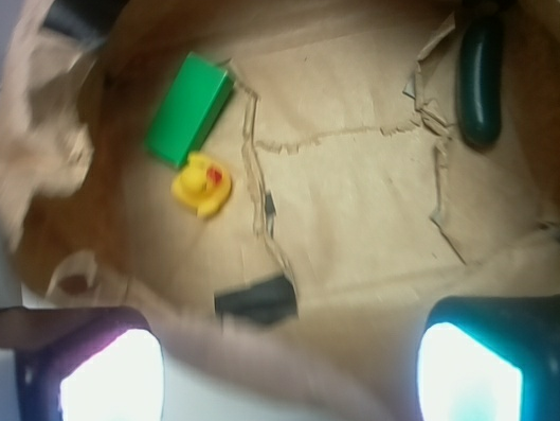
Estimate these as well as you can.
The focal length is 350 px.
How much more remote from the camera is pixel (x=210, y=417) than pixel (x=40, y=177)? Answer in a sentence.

Along the optical axis, pixel (x=210, y=417) lies beyond pixel (x=40, y=177) by 77 millimetres.

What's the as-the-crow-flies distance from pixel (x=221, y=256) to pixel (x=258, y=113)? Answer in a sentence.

The real-world distance between pixel (x=221, y=256) and pixel (x=258, y=113) is approximately 87 millimetres.

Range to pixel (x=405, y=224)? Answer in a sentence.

The depth of pixel (x=405, y=224) is 196 millimetres.

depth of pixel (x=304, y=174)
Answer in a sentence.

Seen from the camera, pixel (x=304, y=174) lies at a depth of 203 millimetres.

